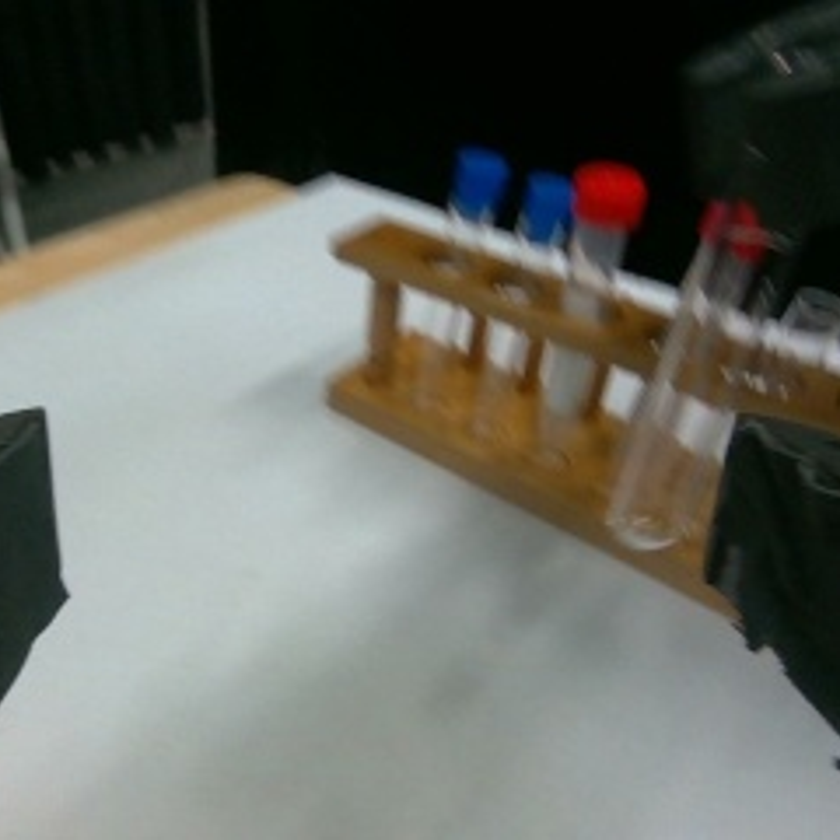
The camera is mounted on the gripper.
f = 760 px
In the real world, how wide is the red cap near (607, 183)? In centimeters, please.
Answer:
2.1 centimeters.
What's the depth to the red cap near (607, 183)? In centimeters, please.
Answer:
23.9 centimeters.
